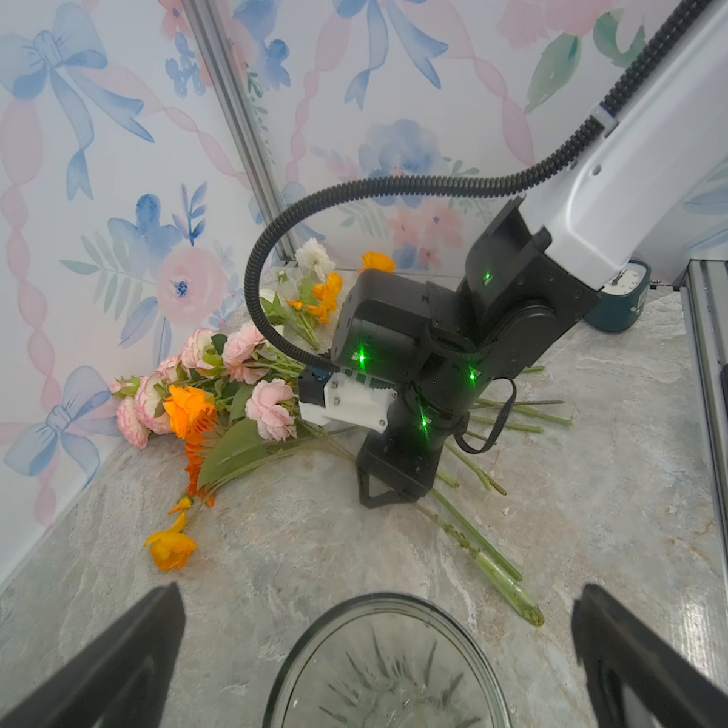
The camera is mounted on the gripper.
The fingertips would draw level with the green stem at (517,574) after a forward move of 19 cm.
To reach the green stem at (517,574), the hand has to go right.
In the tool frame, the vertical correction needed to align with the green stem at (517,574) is 24 cm down.
